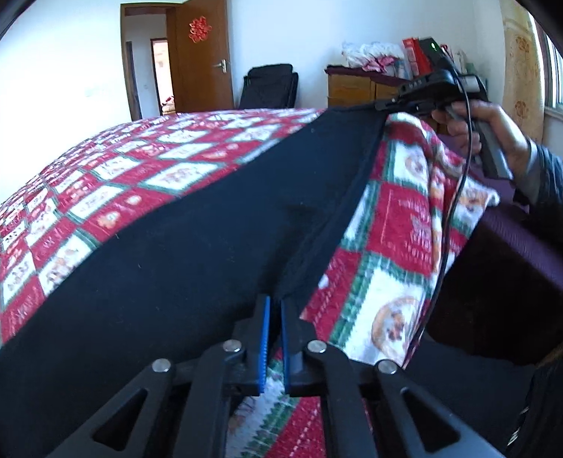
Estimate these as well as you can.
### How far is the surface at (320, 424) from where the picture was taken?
Approximately 8.4 cm.

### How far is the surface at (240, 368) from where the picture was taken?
Approximately 6.7 cm.

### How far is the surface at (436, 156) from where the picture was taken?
Approximately 26.3 cm.

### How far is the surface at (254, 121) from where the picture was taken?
Approximately 52.5 cm.

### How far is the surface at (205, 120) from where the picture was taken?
Approximately 63.4 cm.

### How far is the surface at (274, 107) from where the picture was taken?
Approximately 197.2 cm.

